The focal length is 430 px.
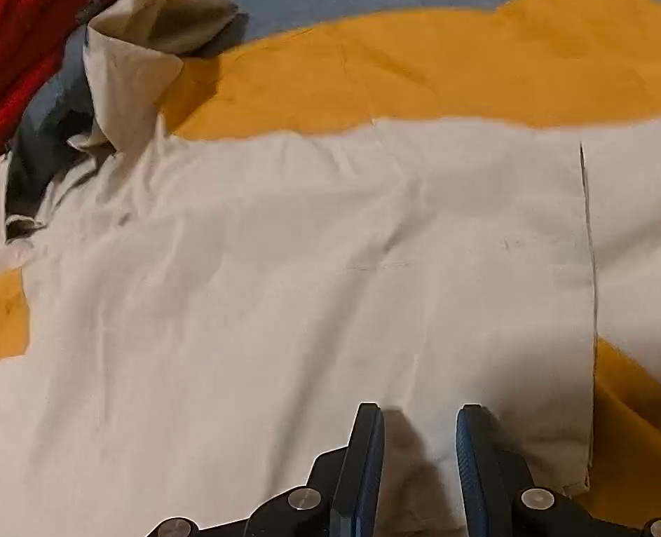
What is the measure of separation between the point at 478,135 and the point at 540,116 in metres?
0.03

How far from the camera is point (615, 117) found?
0.15 m

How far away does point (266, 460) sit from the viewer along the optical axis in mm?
134

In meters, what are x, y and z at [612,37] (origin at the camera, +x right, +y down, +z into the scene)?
(0.135, -0.124, 0.164)

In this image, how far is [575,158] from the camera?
14.2cm

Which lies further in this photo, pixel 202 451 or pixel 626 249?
pixel 202 451

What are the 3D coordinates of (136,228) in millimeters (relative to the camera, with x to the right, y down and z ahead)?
(-112, -24, 231)

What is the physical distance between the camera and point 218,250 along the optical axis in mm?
188

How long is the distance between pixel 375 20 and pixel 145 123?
0.16 m

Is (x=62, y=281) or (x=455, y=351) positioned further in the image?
(x=62, y=281)

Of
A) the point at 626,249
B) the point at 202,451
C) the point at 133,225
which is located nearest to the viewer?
the point at 626,249

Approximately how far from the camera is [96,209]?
0.825 ft

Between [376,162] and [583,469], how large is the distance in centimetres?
14.2

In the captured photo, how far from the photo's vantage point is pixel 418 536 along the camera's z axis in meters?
0.11

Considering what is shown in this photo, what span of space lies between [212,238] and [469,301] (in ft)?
0.39

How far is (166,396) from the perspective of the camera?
165mm

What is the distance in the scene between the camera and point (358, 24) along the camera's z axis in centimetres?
24.8

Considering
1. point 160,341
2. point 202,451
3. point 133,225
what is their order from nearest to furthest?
point 202,451, point 160,341, point 133,225

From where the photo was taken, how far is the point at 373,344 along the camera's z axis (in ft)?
0.45

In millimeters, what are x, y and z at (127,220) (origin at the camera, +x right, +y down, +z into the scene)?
(-123, -30, 239)

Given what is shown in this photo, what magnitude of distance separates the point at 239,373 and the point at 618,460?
12.8cm

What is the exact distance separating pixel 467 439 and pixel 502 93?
154mm

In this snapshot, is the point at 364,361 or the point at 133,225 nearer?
the point at 364,361
